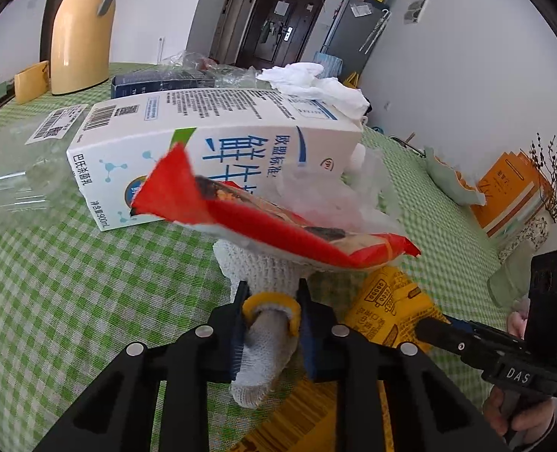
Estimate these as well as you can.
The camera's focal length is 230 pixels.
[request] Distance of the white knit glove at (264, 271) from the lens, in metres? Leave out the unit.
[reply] 0.101
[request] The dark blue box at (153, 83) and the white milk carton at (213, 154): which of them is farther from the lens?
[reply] dark blue box
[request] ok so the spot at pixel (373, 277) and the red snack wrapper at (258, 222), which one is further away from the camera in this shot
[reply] spot at pixel (373, 277)
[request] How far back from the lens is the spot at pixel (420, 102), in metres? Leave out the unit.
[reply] 1.107
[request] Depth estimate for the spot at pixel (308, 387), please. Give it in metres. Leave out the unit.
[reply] 0.109
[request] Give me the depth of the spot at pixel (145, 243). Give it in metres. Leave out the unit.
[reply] 0.139
